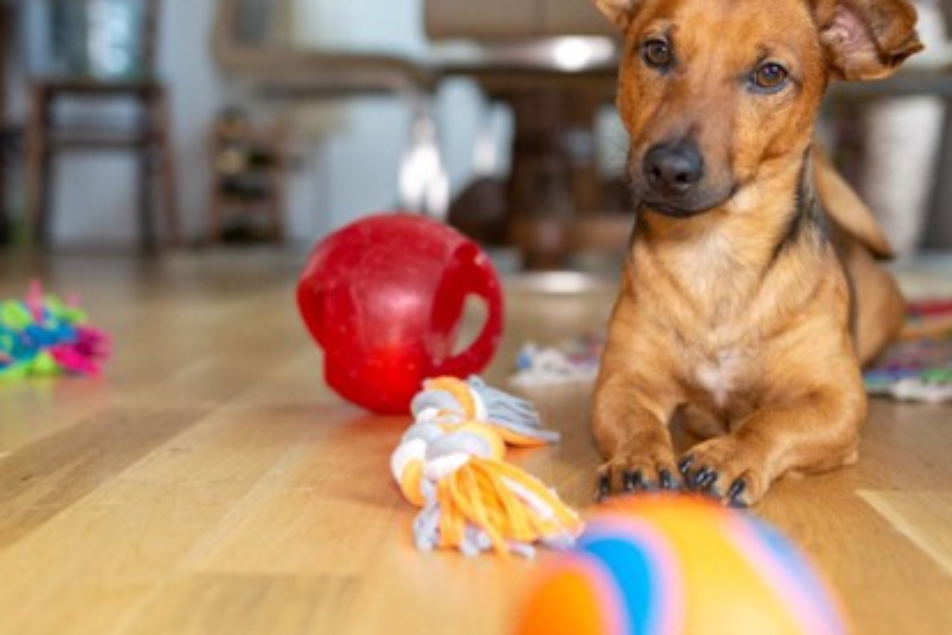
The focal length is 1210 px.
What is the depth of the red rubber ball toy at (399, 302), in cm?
160.4
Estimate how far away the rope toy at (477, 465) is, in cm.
105.4
